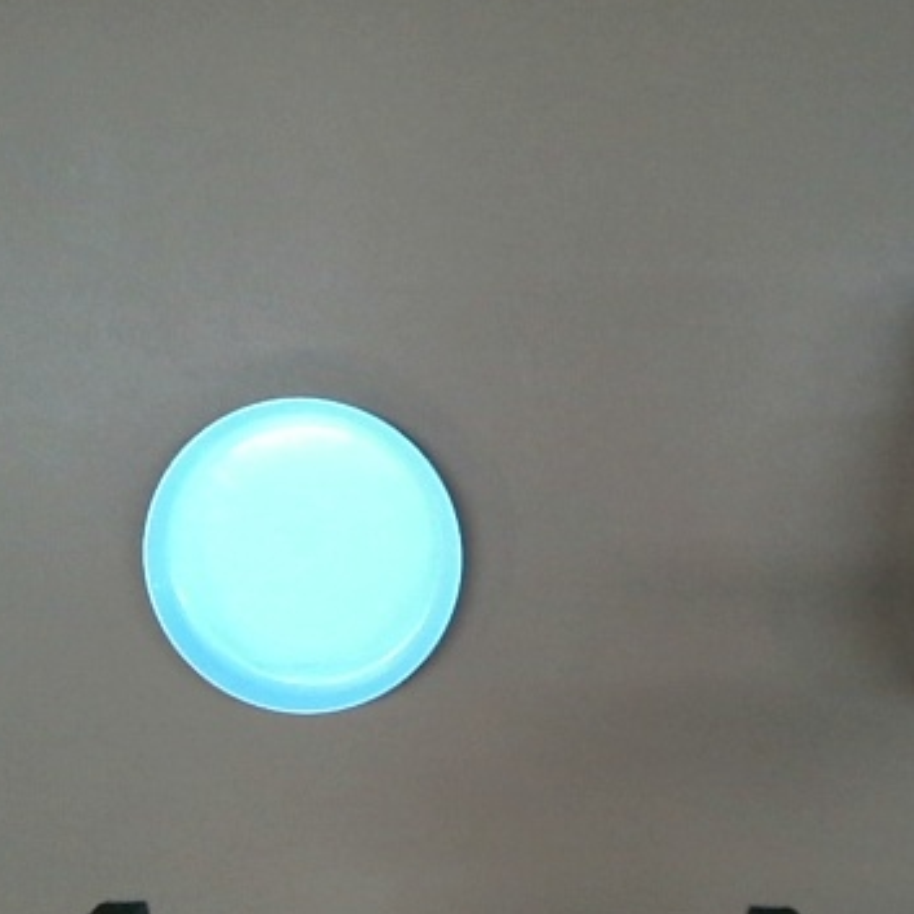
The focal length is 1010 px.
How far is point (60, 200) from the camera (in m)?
0.572
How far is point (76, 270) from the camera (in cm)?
57.7
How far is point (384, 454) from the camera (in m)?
0.589
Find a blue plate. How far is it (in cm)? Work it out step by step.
Position in the image: (304, 539)
Edge pixels: (189, 442), (416, 669)
Size in pixels = sqrt((416 - 189)^2 + (669 - 442)^2) = 321 px
True size: about 18.7 cm
Depth = focal length * true size / size in pixels = 1010 * 18.7 / 321 = 58.8 cm
